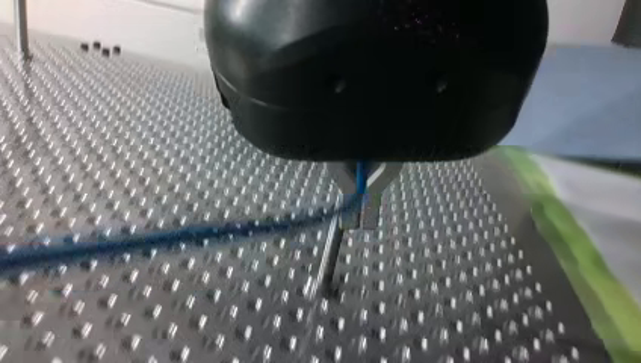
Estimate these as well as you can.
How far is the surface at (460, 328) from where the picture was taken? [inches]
9.1 in
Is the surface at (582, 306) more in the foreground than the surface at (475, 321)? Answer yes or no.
No
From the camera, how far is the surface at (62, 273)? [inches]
8.2 in
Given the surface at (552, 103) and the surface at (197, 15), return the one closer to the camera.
The surface at (552, 103)
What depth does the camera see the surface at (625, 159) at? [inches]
25.5 in
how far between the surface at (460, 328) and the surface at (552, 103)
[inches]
26.1 in
